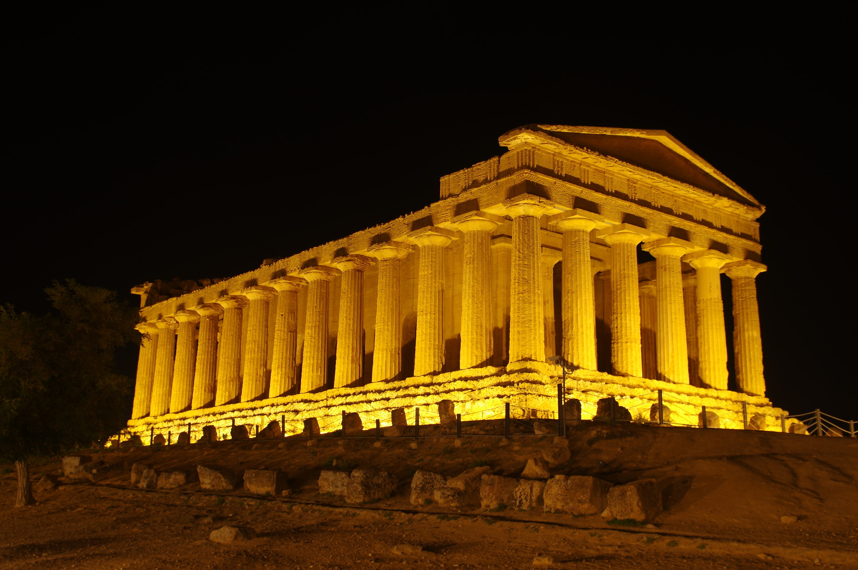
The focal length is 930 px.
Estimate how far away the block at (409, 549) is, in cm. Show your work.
Opposite edges: (391, 549), (423, 549)
Real span ≈ 41.1 cm
Span in pixels = 423 − 391 = 32 px
Distance = focal length × real span ÷ span in pixels = 930 × 41.1 ÷ 32 = 1194.5 cm
